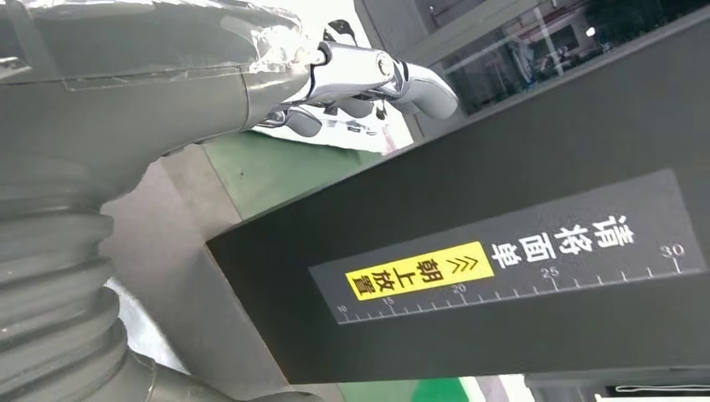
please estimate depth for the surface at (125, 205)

25.1 cm

